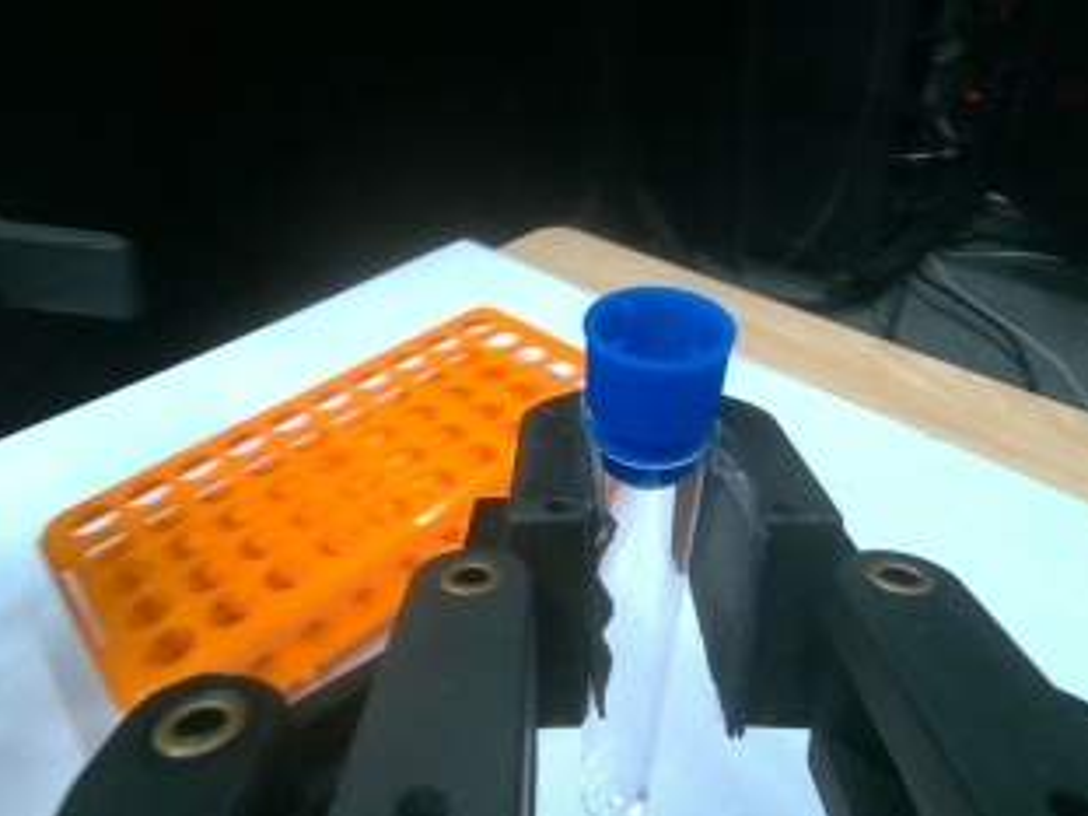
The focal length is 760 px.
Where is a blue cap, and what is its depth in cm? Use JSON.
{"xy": [662, 334], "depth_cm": 7.4}
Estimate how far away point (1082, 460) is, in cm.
38.8
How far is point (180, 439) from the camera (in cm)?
44.0
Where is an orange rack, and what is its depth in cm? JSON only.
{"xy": [236, 562], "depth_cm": 28.8}
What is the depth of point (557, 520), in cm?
7.1
